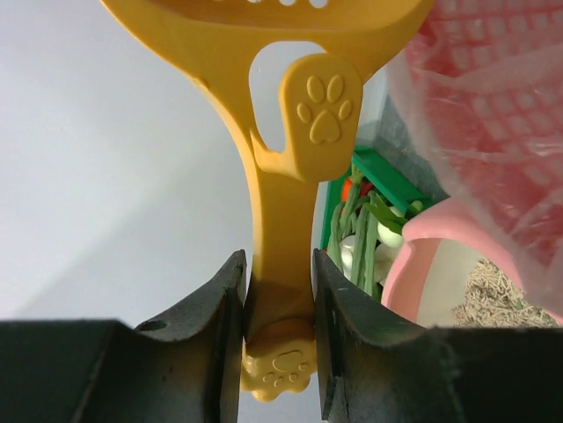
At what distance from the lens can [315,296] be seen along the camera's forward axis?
0.381 ft

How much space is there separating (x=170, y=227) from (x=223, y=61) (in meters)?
0.577

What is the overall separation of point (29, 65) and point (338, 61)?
0.485m

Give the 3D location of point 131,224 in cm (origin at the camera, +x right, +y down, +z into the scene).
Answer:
(-27.0, 2.0, 59.6)

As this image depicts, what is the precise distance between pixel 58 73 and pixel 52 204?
0.209 m

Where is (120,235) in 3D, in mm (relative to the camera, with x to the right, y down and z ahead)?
(-293, 41, 605)

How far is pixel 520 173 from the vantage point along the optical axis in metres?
0.112

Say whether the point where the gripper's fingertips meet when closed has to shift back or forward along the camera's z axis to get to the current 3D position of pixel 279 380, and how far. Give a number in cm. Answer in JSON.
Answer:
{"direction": "back", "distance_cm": 2.4}

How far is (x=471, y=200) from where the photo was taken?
0.400ft

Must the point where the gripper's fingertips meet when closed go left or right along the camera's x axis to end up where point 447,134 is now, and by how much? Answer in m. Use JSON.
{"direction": "right", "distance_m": 0.062}

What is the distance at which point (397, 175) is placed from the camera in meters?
0.518

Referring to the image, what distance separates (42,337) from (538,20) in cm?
18.1

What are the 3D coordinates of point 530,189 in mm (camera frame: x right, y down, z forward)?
(77, -7, 108)

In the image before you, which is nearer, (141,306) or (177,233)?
(177,233)

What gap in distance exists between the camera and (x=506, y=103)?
4.85 inches

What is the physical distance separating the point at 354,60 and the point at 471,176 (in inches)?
2.43

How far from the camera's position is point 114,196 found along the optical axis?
55.4 cm

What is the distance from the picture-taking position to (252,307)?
116mm

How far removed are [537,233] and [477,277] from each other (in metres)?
0.316

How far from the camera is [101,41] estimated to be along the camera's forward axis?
1.369 ft

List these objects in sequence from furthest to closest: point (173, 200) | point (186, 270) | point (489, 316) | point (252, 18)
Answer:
point (186, 270) > point (173, 200) > point (489, 316) > point (252, 18)

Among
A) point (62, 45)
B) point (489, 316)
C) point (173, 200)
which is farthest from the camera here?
point (173, 200)

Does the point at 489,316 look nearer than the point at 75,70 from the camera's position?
Yes

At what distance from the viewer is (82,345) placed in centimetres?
3.2

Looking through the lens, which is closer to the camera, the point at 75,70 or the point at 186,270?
the point at 75,70

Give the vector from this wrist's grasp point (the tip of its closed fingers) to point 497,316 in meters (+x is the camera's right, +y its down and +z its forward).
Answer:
(0.227, 0.092, 0.216)

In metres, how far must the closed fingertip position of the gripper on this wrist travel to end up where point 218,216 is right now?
0.506
